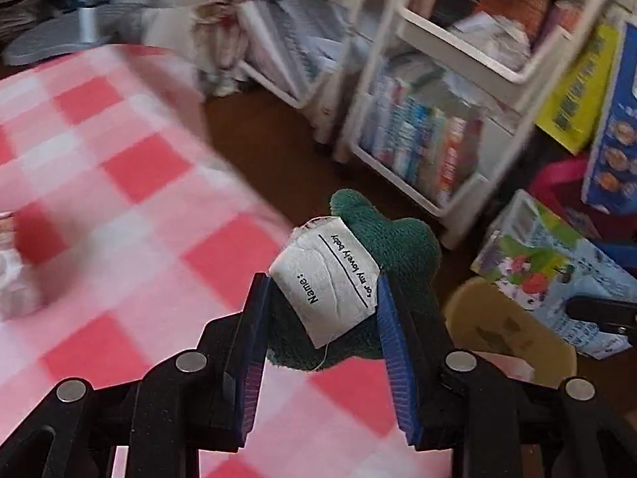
what is distance of the white name tag seen at 327,285 to the camera
No need to be exact.
=> About 114 mm
Would the white name tag seen at 327,285 make it through a 43 mm-wide passage?
=> Yes
What's the camera depth reading for the green plush toy seen at 406,252? No need to be exact.
=> About 125 mm
I'm trying to tell which is farther from the camera, the pink bag seen at 567,176 or the pink-checked table seen at 113,176.
=> The pink bag
